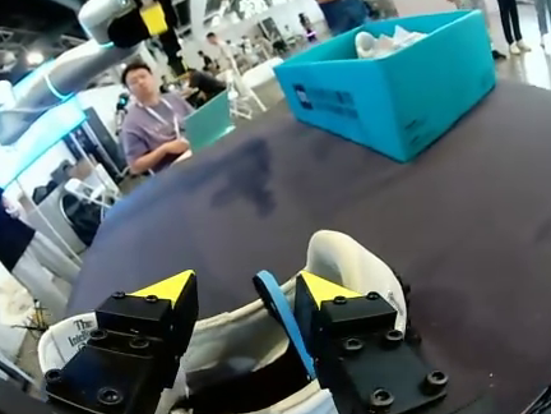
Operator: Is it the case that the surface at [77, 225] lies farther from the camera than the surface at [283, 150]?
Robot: yes
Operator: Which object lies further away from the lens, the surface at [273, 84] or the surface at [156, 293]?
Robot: the surface at [273, 84]
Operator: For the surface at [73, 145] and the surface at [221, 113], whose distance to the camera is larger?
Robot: the surface at [73, 145]
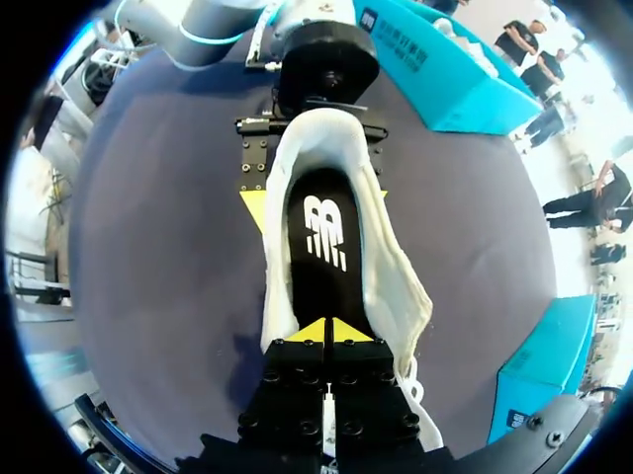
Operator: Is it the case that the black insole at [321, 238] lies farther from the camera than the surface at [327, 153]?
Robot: yes
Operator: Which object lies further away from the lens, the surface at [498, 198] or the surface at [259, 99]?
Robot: the surface at [498, 198]
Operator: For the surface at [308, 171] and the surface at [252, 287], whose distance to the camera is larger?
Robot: the surface at [252, 287]
